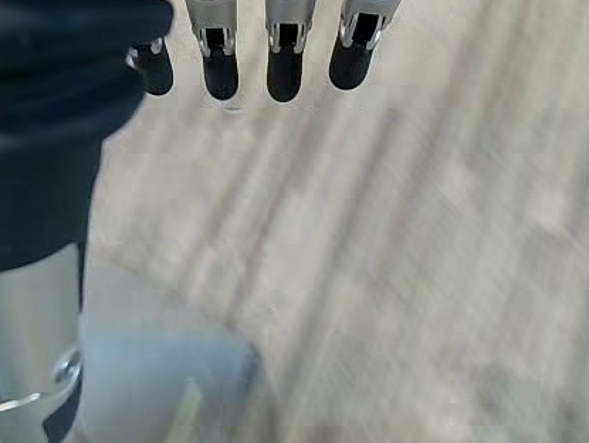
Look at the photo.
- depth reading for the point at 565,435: 0.485m
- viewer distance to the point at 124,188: 0.809m
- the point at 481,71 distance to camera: 0.616m
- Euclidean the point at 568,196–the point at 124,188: 0.681m
